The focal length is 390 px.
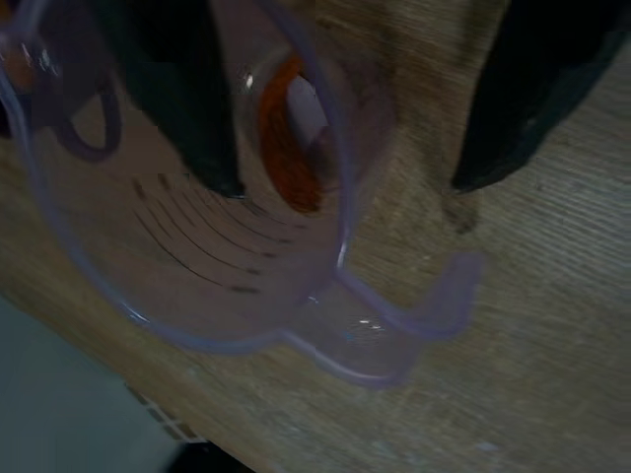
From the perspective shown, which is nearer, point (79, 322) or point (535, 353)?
point (535, 353)

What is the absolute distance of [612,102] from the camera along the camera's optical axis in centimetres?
13.7

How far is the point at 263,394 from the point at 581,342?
239 mm

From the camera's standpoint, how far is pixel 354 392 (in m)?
0.276

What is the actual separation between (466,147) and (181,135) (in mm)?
70

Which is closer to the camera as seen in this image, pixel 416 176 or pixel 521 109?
pixel 521 109

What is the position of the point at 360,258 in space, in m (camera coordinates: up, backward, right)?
(-0.010, -0.216, 0.023)

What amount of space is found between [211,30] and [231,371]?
30.6 cm

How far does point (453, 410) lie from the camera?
0.241m

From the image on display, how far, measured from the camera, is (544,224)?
0.165m

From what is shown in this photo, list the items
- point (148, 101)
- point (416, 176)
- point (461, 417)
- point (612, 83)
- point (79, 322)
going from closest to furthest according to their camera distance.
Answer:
point (148, 101) → point (612, 83) → point (416, 176) → point (461, 417) → point (79, 322)

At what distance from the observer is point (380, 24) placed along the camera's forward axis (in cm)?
15.8

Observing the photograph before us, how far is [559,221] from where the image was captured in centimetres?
16.2

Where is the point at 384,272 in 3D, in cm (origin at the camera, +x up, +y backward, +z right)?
(-1.7, -21.4, 3.5)

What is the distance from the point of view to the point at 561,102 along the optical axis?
0.070m

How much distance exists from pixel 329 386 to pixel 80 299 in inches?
11.10

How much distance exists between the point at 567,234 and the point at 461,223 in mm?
42

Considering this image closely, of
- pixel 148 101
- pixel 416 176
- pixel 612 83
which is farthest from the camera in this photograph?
pixel 416 176

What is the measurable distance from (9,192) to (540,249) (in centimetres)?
42.7

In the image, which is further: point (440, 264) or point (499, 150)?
point (440, 264)

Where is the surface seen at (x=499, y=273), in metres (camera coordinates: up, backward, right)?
(-0.015, -0.185, 0.084)

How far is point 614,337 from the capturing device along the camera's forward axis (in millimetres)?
175

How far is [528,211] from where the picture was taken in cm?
16.6
